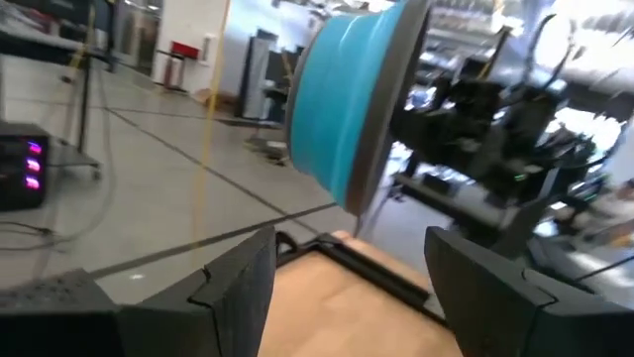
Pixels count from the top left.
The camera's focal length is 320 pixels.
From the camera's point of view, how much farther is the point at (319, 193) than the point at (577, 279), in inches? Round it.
Roughly 123 in
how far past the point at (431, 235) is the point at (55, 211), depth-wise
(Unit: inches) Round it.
Roughly 76 in
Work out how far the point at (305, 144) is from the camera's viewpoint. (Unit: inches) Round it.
Roughly 10 in
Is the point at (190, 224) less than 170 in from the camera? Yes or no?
Yes
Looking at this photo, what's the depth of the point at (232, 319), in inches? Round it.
Roughly 3 in
